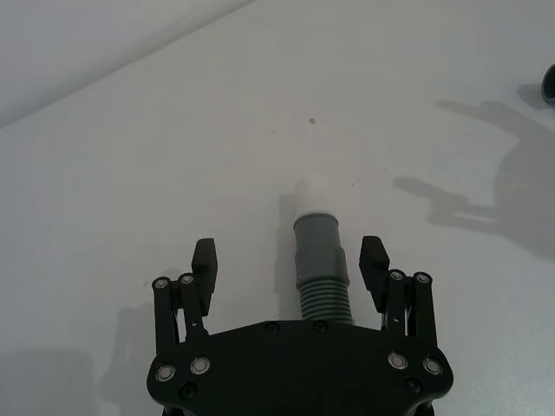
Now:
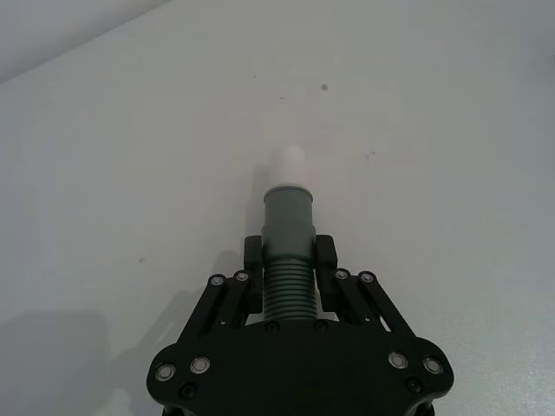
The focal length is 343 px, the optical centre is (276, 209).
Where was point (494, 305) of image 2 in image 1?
[471, 315]
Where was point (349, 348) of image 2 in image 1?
on the gripper
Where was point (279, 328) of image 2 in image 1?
on the gripper
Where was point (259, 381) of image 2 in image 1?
on the gripper
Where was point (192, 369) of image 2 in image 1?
on the gripper
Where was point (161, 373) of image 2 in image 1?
on the gripper
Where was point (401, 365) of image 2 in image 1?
on the gripper
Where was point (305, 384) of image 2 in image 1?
on the gripper
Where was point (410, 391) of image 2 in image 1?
on the gripper
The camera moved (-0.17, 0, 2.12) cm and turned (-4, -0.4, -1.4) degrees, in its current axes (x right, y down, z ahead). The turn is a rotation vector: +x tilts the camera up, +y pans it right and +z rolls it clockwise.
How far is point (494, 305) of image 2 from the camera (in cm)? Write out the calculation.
Match in image 1: (471, 315)
Lens distortion: small
With the camera's turn undone = (471, 315) rotated by (4, 0.4, 1.4) degrees = (468, 294)
Disparity in x = 468 - 494 = -26 px
Pixels from centre = 468 - 276 = 192 px
Depth = (focal length * move right - pixels from centre * move ahead) / disparity = (343 * (-0.17) - 192 * 2.12) / (-26) = (-58.31 - 407.04) / (-26) = -465.35 / (-26) = 17.9 cm
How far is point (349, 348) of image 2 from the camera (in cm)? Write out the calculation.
Match in image 1: it moves with the camera, so can't triangulate
Depth by eye ~ 10.1 cm
